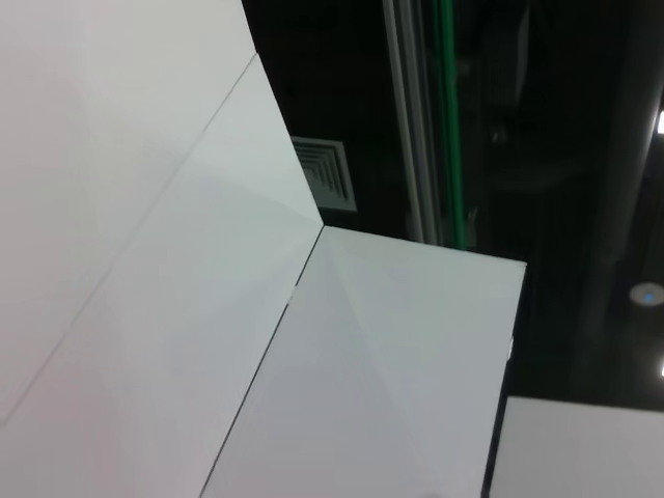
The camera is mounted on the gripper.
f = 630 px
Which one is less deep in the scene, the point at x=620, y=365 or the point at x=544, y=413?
The point at x=544, y=413.
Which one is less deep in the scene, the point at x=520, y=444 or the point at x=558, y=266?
The point at x=520, y=444.
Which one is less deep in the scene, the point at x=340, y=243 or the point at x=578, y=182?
The point at x=340, y=243.
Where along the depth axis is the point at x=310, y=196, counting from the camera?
1.18 m.
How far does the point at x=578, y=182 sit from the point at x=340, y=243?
1.93 m.
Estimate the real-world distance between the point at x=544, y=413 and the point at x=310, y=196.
0.87 m.
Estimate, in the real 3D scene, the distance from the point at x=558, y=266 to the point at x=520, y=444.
1.91 m.
